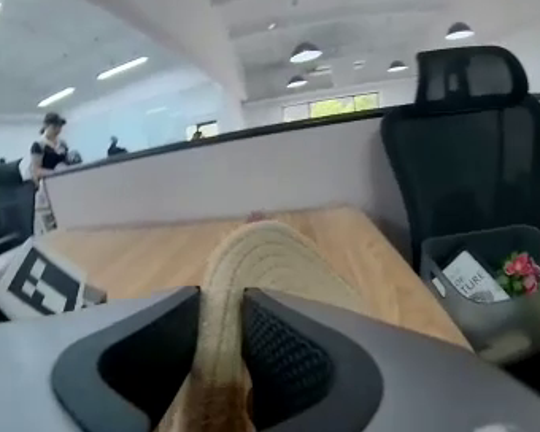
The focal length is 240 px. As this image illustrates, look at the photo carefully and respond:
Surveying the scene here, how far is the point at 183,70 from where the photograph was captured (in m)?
4.665

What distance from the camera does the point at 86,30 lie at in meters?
2.886

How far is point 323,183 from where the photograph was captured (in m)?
0.731

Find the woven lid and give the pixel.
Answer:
[253,256]

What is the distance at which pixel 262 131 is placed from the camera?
2.269 feet

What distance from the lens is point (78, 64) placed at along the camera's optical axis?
3868 millimetres

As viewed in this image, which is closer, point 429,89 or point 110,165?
point 429,89

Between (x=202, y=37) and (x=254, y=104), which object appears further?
(x=254, y=104)

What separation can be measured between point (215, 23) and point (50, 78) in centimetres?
452.0

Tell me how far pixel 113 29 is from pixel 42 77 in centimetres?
263.1

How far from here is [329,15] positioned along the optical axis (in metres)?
4.390

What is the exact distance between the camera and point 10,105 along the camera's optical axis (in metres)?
3.427

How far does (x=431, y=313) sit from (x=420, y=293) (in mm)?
44

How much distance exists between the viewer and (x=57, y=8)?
1.970 m

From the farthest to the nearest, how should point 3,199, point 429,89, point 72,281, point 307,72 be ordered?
point 307,72 > point 3,199 > point 429,89 > point 72,281

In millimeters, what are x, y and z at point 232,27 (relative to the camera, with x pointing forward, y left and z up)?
(4356, 697, 4195)

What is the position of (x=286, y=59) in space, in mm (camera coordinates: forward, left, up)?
(5703, -583, 4164)

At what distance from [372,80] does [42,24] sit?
301.56 inches
